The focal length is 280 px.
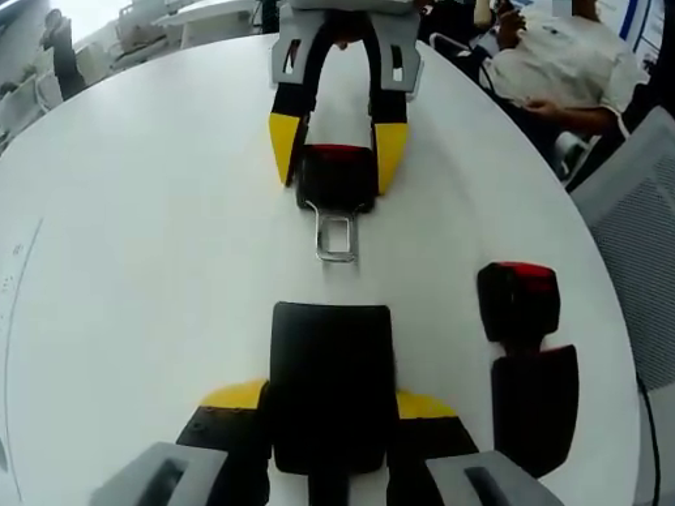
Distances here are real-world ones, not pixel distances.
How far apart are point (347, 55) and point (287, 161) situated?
12.04 inches

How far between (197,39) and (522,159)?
80.22 inches

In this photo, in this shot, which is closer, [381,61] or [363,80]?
[381,61]

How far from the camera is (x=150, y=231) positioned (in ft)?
0.546

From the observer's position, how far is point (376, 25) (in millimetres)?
136

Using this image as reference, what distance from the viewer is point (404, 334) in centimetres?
14.5

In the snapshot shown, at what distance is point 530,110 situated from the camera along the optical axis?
591 mm

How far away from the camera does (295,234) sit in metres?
0.173

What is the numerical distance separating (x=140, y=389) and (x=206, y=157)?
18.6cm

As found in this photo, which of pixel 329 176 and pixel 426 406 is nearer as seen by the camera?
pixel 426 406

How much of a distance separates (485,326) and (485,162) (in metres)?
0.166

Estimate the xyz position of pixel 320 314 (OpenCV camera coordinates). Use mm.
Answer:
(-7, 25, 110)

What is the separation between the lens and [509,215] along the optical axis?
19.7 centimetres

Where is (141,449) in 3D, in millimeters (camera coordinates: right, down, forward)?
(-108, 109, 95)

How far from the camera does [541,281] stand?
5.18 inches

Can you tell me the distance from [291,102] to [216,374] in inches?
6.71

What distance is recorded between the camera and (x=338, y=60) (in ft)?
1.093

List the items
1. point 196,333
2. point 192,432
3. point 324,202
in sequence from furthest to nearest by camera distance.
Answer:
point 324,202, point 196,333, point 192,432

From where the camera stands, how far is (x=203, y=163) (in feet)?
0.666

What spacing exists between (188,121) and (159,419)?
27.2 cm

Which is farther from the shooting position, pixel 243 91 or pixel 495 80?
pixel 495 80

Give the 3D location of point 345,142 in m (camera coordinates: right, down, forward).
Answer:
(0.007, -0.094, 0.223)

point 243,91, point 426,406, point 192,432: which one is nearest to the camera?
point 192,432
